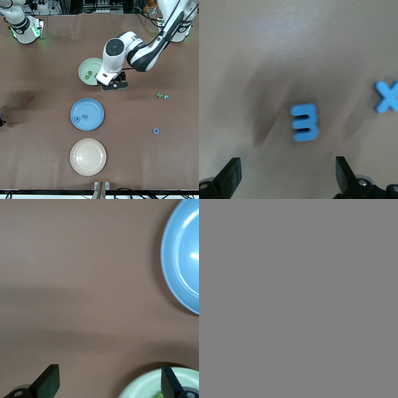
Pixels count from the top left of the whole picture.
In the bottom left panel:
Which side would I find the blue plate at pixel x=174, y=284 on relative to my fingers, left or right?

Right

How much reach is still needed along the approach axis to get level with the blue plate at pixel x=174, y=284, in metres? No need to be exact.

0.10 m

